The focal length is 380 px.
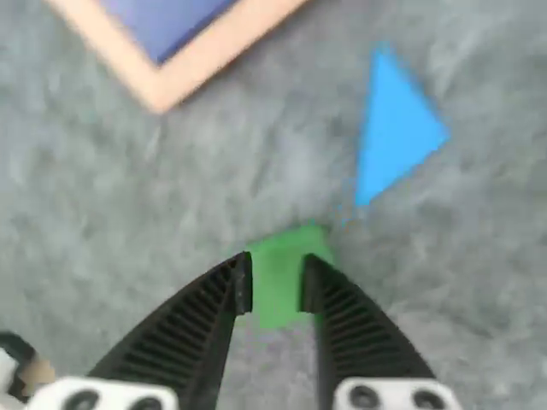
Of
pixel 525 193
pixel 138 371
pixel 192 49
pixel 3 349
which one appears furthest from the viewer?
pixel 3 349

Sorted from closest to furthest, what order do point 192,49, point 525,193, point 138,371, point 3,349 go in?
1. point 138,371
2. point 192,49
3. point 525,193
4. point 3,349

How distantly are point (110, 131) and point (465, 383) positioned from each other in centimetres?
17.7

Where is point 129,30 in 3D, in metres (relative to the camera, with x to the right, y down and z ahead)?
(-0.040, -0.046, 0.101)

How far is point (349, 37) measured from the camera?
11.0cm

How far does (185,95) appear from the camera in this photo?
0.11 metres

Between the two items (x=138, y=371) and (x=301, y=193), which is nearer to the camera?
(x=138, y=371)

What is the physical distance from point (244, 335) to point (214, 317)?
0.07 meters

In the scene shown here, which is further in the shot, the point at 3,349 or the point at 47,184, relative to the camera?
the point at 3,349

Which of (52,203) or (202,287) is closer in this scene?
(202,287)

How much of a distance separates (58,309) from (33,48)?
10.1 cm

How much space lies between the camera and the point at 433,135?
0.367ft

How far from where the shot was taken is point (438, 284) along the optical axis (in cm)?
14.7

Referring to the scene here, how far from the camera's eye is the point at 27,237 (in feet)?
0.47

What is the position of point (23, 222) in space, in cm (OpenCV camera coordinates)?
(-9.3, 0.6, 14.0)

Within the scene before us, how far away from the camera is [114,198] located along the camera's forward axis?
0.441 feet

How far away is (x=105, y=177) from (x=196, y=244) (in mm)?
39

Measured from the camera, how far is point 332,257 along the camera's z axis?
0.437 ft

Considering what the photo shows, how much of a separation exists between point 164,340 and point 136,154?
6.5cm

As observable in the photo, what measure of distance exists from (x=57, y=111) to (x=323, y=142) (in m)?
0.08

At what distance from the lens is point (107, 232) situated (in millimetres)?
141

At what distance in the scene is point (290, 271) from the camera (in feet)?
0.44

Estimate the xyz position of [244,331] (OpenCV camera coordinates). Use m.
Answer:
(-0.015, 0.053, 0.161)
